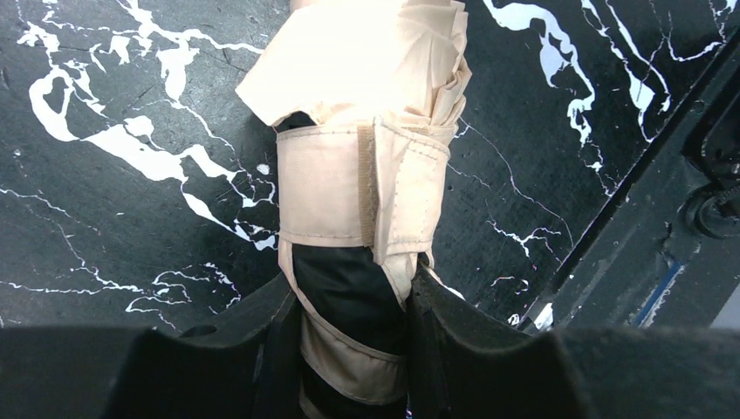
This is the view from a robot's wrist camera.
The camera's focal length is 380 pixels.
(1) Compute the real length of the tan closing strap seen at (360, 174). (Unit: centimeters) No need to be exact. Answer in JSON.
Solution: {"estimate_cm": 4}
